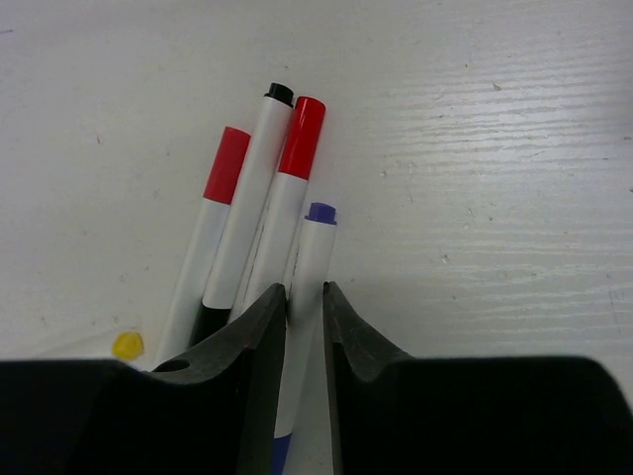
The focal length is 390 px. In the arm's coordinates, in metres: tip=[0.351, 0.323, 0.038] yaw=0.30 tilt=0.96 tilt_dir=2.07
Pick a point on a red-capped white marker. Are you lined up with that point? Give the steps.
Red-capped white marker: pixel (233, 143)
Spot straight below the gripper: (305, 290)
Offset right in the image ≈ -0.027 m
Offset up in the image ≈ 0.059 m
Image right, in the arm's axes = (cos(yaw), sin(yaw)) = (cos(0.30), sin(0.30)) = (0.955, 0.296)
Image up, in the arm's axes = (-sin(yaw), cos(yaw)) = (-0.296, 0.955)
Move = offset right · image right + offset up · image up = -0.027 · (0.955, 0.296) + 0.059 · (-0.296, 0.955) = (-0.043, 0.048) m
Goal = tip + move = (0.351, 0.323) + (-0.043, 0.048) = (0.308, 0.371) m
Length of the move = √((-0.043)² + 0.048²) = 0.064 m
Lined up (within 0.02 m)? 0.064 ≥ 0.02, so no
